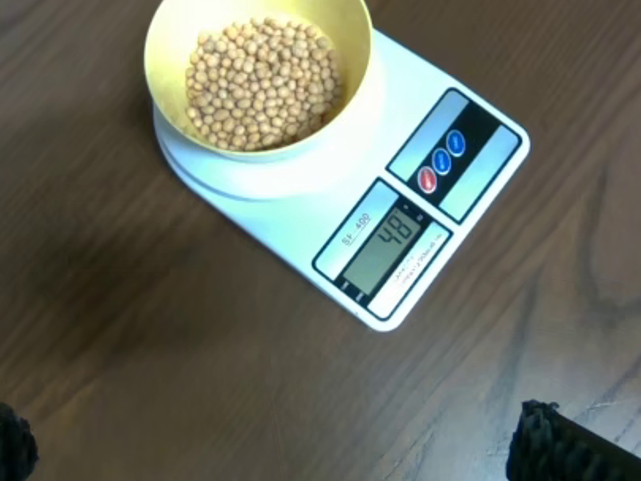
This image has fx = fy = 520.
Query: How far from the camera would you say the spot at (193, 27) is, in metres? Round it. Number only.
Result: 0.29
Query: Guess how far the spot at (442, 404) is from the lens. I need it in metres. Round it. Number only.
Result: 0.30
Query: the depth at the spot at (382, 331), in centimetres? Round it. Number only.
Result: 30
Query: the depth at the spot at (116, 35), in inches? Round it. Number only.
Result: 14
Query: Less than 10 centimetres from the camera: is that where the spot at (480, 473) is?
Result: No.
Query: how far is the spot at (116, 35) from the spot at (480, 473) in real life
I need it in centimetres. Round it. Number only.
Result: 37
